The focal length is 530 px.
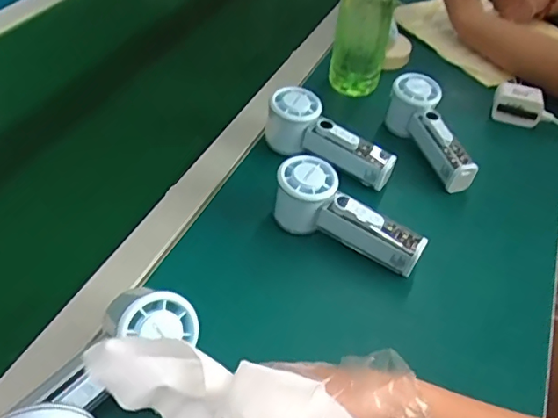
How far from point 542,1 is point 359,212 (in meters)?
0.565

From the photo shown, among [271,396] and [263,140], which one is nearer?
[271,396]

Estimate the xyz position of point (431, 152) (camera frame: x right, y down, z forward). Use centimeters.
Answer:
(17.2, -6.4, 59.6)

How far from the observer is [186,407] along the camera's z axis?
29.9 centimetres

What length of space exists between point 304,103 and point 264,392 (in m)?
0.369

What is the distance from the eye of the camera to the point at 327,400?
278 millimetres

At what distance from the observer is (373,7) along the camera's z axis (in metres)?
0.620

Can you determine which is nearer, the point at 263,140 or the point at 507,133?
the point at 263,140

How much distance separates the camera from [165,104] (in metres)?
1.197

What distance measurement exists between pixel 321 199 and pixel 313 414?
0.247 metres

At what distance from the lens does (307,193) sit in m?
0.484

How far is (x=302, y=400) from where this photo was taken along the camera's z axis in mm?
271

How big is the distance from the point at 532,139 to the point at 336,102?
270 mm

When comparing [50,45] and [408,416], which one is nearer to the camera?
[408,416]

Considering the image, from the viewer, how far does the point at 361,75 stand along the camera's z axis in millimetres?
692

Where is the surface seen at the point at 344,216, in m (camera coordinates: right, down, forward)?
(0.061, 0.007, 0.491)

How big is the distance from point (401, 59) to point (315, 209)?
0.370 metres

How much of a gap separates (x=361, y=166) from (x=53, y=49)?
0.829 meters

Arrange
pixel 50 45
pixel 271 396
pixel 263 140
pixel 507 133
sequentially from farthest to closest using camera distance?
pixel 50 45
pixel 507 133
pixel 263 140
pixel 271 396

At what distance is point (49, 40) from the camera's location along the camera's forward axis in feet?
3.622

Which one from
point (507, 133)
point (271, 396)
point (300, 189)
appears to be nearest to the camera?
point (271, 396)

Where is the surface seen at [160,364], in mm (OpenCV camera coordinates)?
(-63, 83, 290)

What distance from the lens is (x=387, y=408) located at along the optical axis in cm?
28.4
